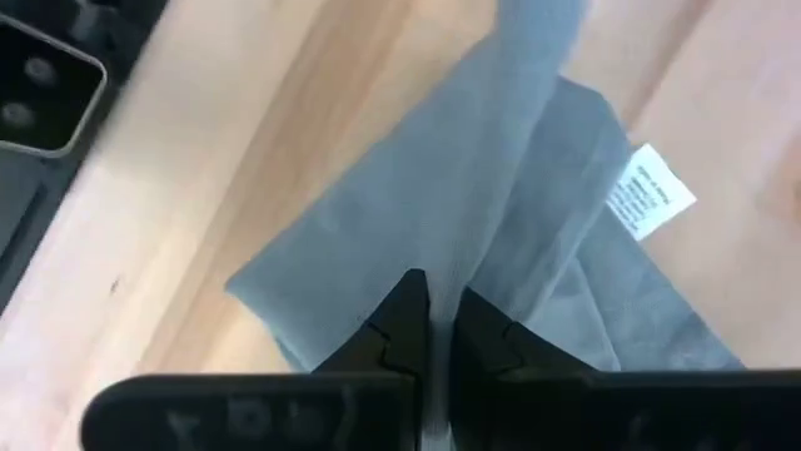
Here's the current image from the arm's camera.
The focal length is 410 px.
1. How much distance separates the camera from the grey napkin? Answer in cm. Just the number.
14.8
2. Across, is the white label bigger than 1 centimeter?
Yes.
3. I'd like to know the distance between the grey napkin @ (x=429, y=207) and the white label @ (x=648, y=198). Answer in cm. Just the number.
7.4
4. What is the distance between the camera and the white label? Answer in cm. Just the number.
13.7
